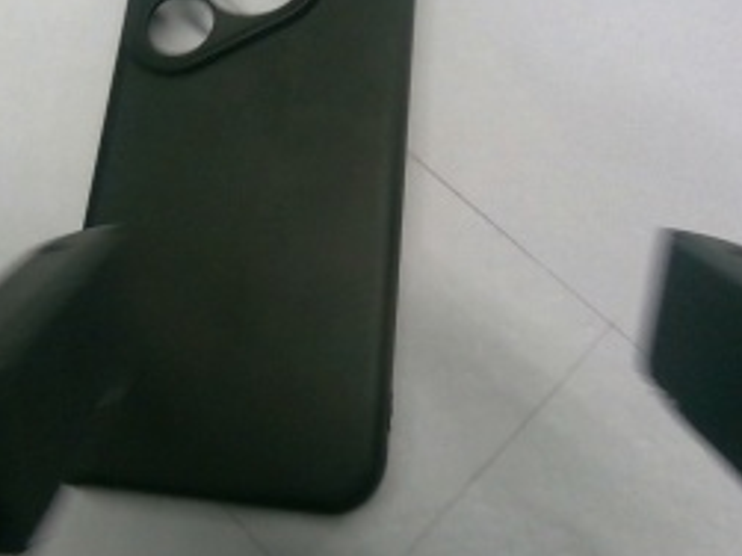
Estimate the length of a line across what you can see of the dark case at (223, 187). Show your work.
True size ≈ 7.7 cm
Edges: (95, 180), (399, 198)
Size in the image = √((399 − 95)² + (198 − 180)²) = 305 px
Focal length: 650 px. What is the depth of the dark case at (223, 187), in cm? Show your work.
Distance = focal length × true size ÷ size in the image = 650 × 7.7 ÷ 305 = 16.4 cm
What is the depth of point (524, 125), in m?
0.165
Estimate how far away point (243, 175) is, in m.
0.159
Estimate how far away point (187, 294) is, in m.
0.153
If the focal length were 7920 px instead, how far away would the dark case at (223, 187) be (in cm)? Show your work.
Distance = focal length × true size ÷ size in the image = 7920 × 7.7 ÷ 305 = 199.9 cm
